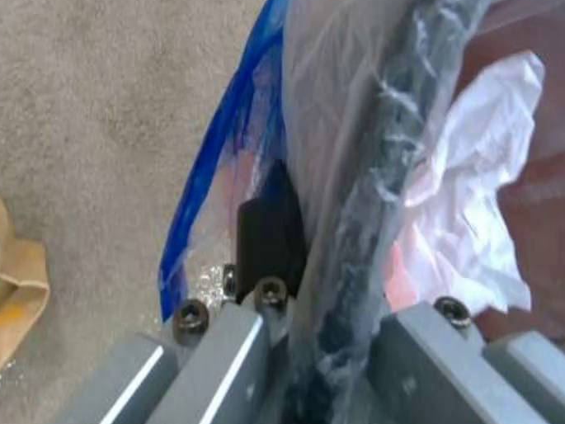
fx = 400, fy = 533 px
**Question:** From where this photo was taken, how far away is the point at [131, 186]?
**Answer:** In camera coordinates, the point at [131, 186] has a depth of 16.8 inches.

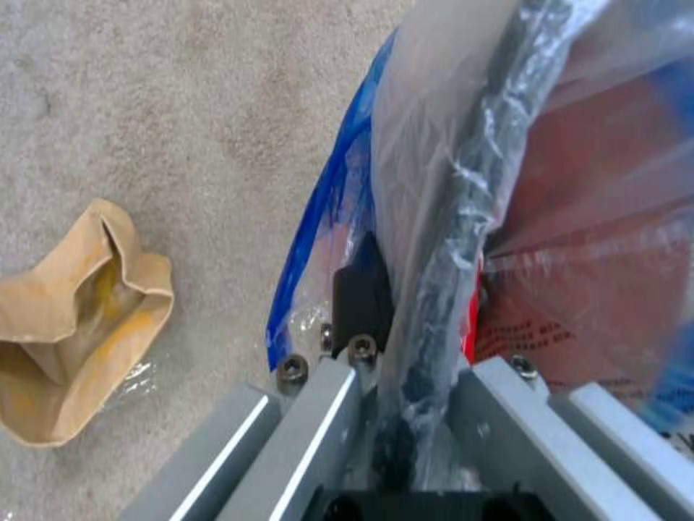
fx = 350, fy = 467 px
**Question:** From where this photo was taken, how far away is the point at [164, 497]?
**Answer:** In camera coordinates, the point at [164, 497] has a depth of 2.4 inches.

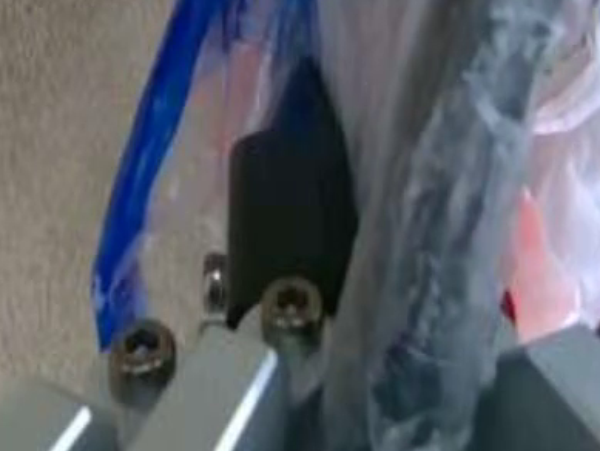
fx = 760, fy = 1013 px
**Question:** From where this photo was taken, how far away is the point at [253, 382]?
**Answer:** In camera coordinates, the point at [253, 382] has a depth of 3.5 inches.

